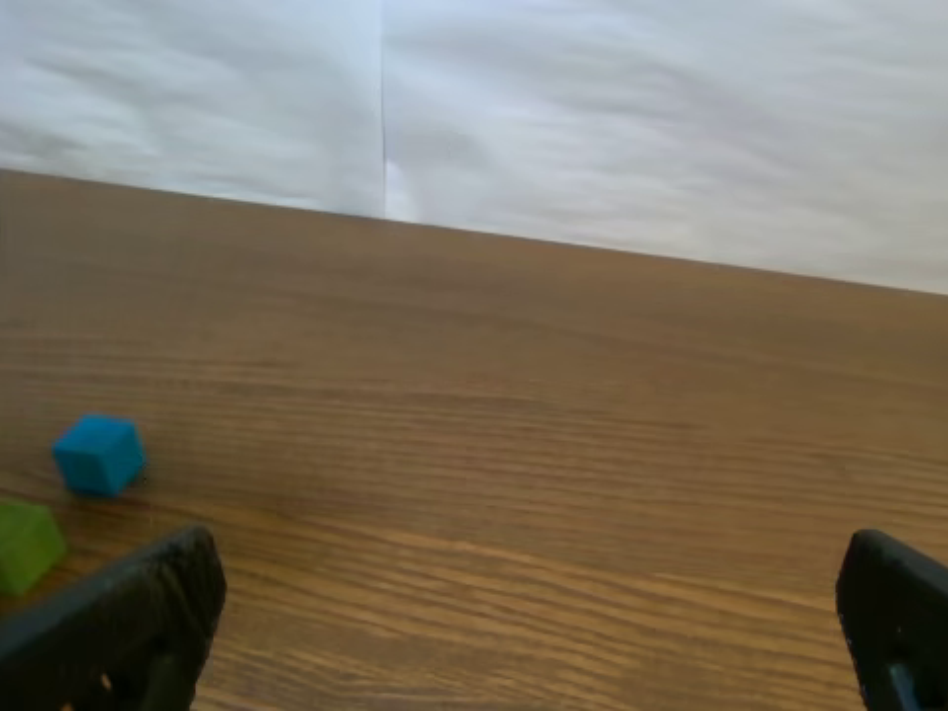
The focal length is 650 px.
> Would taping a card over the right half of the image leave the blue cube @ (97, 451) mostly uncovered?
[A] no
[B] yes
B
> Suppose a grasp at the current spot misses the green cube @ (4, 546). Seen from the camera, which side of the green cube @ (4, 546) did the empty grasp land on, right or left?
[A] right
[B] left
A
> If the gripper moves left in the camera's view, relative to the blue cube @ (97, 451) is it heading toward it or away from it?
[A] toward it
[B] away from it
A
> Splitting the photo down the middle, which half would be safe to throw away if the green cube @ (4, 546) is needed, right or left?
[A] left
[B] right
B
